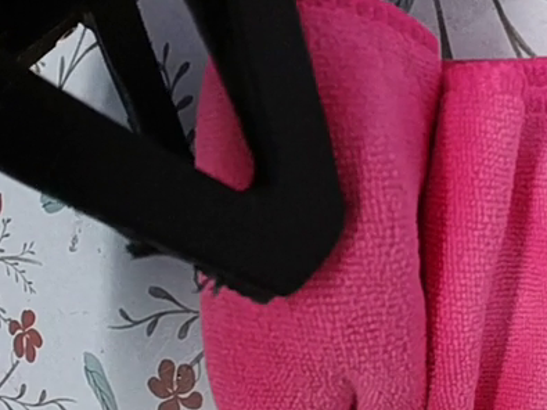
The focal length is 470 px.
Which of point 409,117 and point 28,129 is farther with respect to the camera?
point 409,117

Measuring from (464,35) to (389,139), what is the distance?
0.164ft

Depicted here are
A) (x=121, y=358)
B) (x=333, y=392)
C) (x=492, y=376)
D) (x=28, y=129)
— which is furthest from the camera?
(x=121, y=358)

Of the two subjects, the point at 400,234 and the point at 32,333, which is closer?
the point at 400,234

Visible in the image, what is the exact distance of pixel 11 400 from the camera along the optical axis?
0.490 ft

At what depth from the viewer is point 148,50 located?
109 millimetres

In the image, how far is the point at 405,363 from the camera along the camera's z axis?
0.257ft

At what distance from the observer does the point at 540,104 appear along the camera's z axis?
0.095 m

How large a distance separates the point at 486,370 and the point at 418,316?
0.093 ft

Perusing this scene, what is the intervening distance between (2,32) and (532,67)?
0.123m

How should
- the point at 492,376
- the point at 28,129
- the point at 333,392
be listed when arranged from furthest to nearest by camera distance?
the point at 492,376, the point at 333,392, the point at 28,129

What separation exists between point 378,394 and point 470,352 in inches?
0.99

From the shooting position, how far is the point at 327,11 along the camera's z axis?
7.8 cm

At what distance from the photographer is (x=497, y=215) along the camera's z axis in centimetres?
8.8

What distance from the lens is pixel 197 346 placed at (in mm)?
125

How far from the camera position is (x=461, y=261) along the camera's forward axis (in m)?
0.088

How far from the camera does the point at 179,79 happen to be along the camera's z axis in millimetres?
132

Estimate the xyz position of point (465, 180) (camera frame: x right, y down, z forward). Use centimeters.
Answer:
(3.9, -0.5, 9.0)

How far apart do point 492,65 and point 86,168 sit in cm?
8.7

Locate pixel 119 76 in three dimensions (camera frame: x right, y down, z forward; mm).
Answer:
(-37, -30, 106)

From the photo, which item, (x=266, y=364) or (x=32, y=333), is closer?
(x=266, y=364)

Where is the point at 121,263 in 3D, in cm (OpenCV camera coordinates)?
(-4.5, 1.7, 13.4)

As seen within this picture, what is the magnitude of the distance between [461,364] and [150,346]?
86 mm
